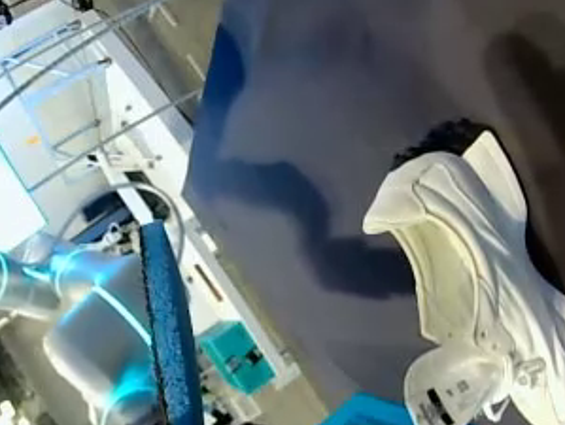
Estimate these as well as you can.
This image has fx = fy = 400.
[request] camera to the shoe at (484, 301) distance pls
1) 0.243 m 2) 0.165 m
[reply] 1
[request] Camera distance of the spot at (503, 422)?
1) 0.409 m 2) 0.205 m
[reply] 1
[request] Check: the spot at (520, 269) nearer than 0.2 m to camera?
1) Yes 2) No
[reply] 2
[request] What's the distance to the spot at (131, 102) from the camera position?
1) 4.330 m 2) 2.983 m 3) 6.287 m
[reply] 2
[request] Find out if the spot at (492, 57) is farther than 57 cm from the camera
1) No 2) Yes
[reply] 1
